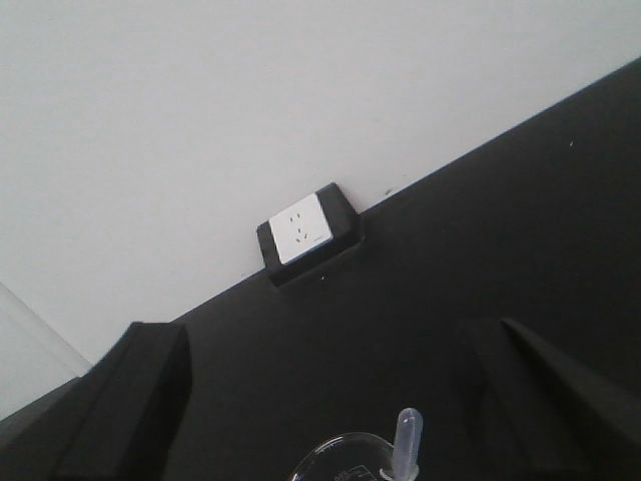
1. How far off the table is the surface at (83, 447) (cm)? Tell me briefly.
The surface at (83, 447) is 25.5cm above the table.
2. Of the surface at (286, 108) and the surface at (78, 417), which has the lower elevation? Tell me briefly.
The one that's lower is the surface at (286, 108).
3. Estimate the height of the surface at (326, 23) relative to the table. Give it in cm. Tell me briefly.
Measured up from the table, the surface at (326, 23) is at 24.9cm.
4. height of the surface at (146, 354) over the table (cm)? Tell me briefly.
Relative to the table, the height of the surface at (146, 354) is 25.2cm.
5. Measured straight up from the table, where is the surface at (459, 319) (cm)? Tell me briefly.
Relative to the table, the height of the surface at (459, 319) is 0.0cm.
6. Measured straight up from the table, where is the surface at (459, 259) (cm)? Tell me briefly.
The surface at (459, 259) is 0.0cm above the table.
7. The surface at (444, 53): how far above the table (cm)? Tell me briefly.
Measured up from the table, the surface at (444, 53) is at 13.6cm.
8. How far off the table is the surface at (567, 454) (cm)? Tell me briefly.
Measured up from the table, the surface at (567, 454) is at 21.7cm.
